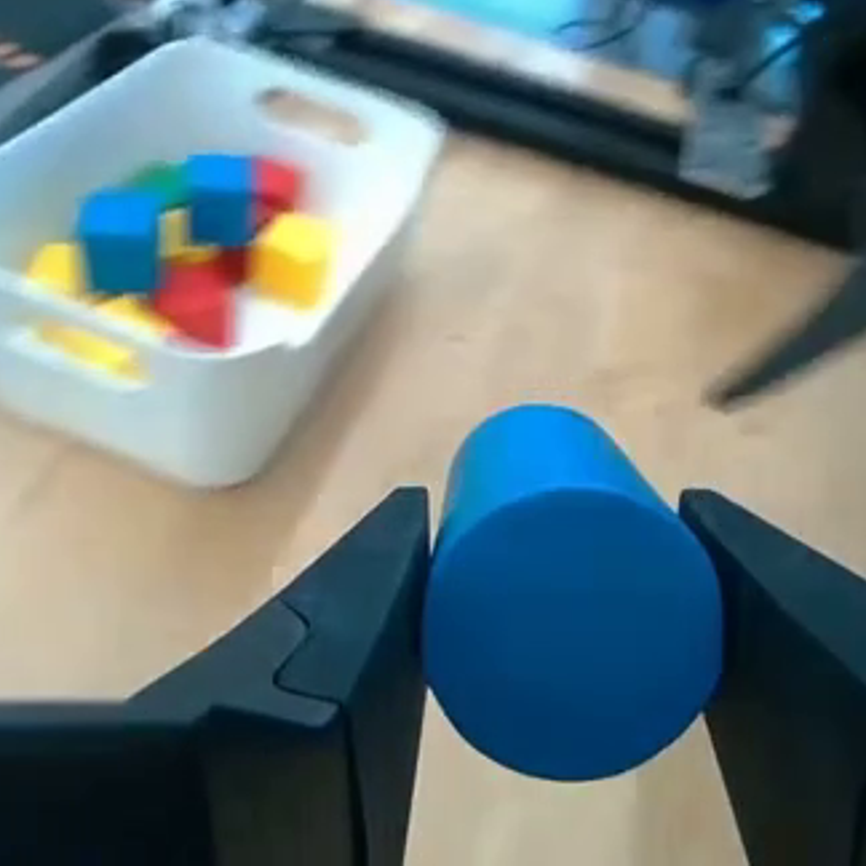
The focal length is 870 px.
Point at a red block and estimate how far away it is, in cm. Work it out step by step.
Position in the image: (193, 295)
Opposite edges: (153, 304), (233, 304)
Size in the image = 233 - 153 = 80 px
Real size ~ 3.2 cm
Depth = focal length * real size / size in the image = 870 * 3.2 / 80 = 34.8 cm
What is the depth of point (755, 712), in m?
0.08
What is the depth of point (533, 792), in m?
0.28
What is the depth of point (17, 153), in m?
0.33
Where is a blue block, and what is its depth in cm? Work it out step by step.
Position in the image: (124, 209)
Opposite edges: (120, 191), (120, 292)
Size in the image = 292 - 191 = 101 px
Real size ~ 4.0 cm
Depth = focal length * real size / size in the image = 870 * 4.0 / 101 = 34.5 cm
